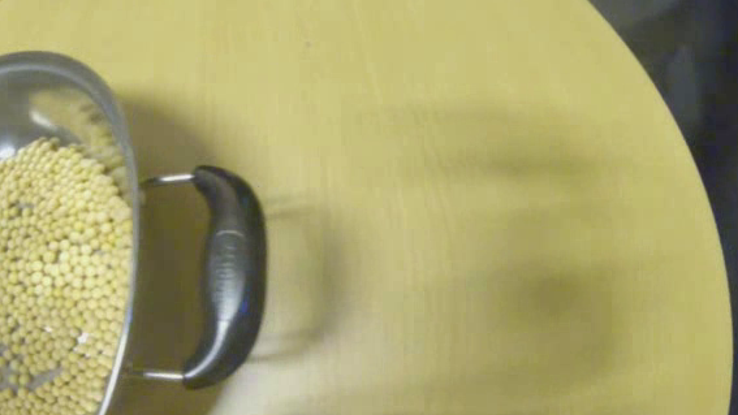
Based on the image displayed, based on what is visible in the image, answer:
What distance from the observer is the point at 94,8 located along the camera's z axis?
0.911 feet

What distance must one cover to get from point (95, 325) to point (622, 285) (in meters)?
0.274

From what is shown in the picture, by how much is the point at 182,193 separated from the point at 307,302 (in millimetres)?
90

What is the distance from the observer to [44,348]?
5.97 inches

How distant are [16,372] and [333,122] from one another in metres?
0.236

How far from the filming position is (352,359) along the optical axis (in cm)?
17.0

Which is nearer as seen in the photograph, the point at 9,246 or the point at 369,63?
the point at 9,246

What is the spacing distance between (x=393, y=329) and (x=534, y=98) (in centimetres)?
18.4

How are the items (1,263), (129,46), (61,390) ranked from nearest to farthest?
(61,390) → (1,263) → (129,46)

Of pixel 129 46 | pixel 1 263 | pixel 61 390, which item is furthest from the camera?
pixel 129 46

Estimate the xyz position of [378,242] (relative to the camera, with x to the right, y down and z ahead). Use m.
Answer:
(0.004, 0.018, 0.194)

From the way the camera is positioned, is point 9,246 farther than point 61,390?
Yes

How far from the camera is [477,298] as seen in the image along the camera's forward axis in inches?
7.32

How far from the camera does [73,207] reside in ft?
0.596

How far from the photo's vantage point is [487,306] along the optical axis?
0.184m

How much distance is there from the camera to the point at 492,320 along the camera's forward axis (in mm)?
182

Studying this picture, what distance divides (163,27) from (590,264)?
0.324 meters

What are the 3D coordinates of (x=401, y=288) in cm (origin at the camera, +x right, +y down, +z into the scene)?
(1.5, 4.1, 18.5)

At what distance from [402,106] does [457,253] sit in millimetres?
98

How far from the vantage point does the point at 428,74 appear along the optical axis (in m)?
0.244

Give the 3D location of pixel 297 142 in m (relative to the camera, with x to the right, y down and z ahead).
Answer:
(-0.036, -0.039, 0.215)

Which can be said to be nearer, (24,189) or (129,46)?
(24,189)

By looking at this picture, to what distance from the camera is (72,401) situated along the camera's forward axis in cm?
14.3
